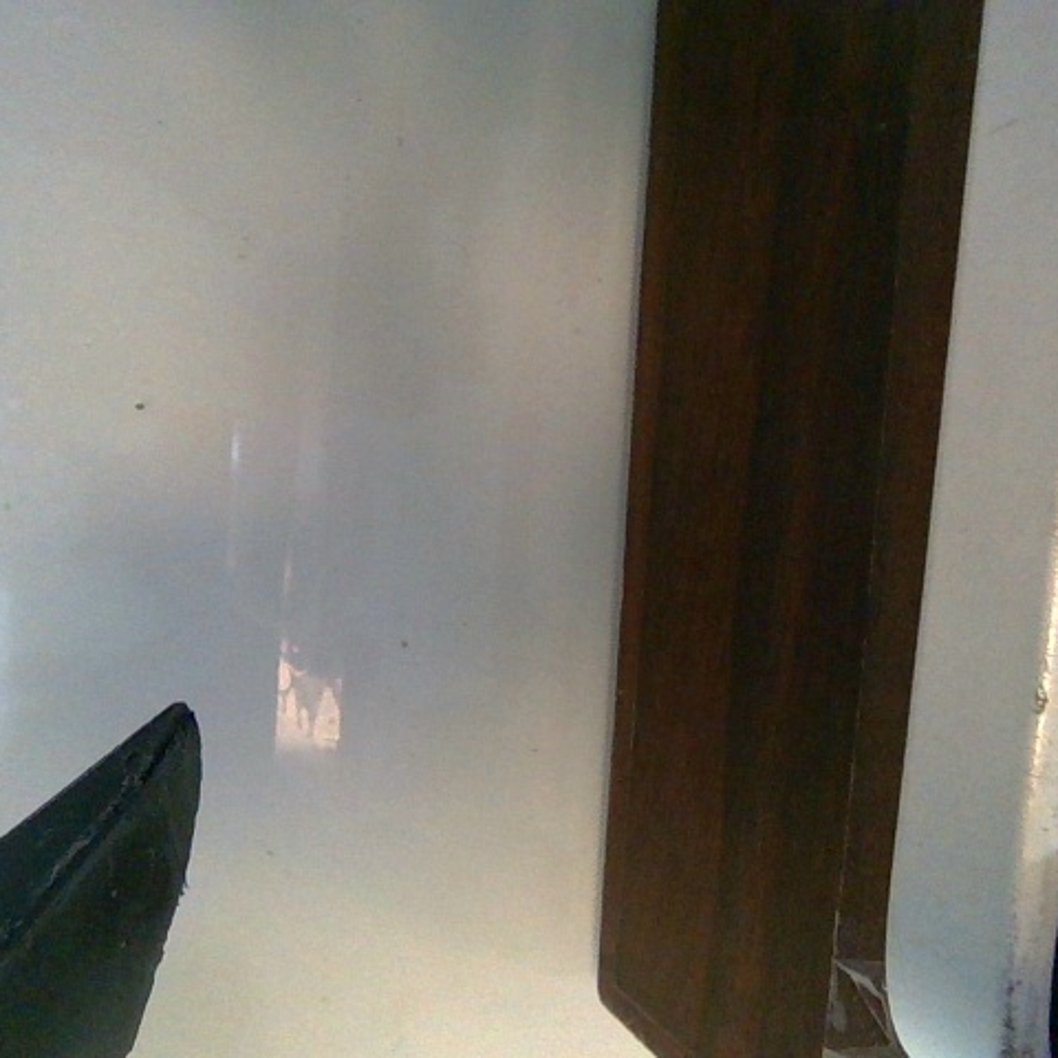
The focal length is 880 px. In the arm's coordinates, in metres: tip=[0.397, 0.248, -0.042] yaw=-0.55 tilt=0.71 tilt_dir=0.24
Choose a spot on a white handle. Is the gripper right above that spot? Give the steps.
White handle: at (1015, 554)
Spot straight below the gripper: (253, 615)
Offset right in the picture ≈ 0.019 m
Offset up in the picture ≈ 0.022 m
Picture right, in the arm's axes = (cos(yaw), sin(yaw)) = (cos(-0.55), sin(-0.55)) = (0.853, -0.523)
Picture up, in the arm's axes = (-sin(yaw), cos(yaw)) = (0.523, 0.853)
Move = offset right × picture right + offset up × picture up = 0.019 × (0.853, -0.523) + 0.022 × (0.523, 0.853) = (0.028, 0.009) m
Goal = tip + move = (0.397, 0.248) + (0.028, 0.009) = (0.425, 0.257) m
Length of the move = √(0.028² + 0.009²) = 0.029 m
Lined up (within 0.02 m)? 0.029 ≥ 0.02, so no
